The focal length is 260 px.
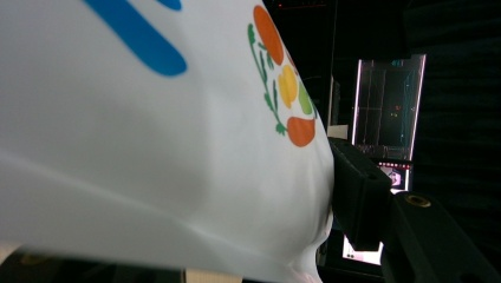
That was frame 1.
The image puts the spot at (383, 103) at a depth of 1.38 m.
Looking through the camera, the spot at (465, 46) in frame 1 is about 1.35 m away.
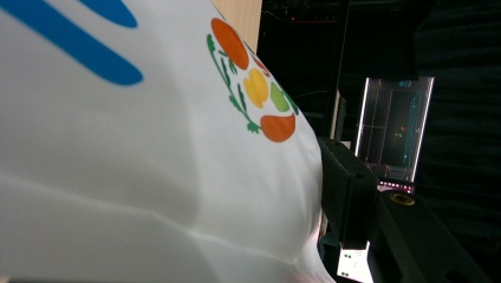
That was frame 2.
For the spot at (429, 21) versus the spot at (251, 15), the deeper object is the spot at (429, 21).
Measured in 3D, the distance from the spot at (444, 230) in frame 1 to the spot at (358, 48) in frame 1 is 1.46 m.
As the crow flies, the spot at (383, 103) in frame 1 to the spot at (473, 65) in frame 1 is 0.51 m.
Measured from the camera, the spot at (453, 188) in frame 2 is 1.49 m away.
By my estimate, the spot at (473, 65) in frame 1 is 1.36 m from the camera.
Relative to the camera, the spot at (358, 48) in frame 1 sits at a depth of 1.33 m.
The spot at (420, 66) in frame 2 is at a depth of 1.42 m.
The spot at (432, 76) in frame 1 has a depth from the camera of 1.43 m.
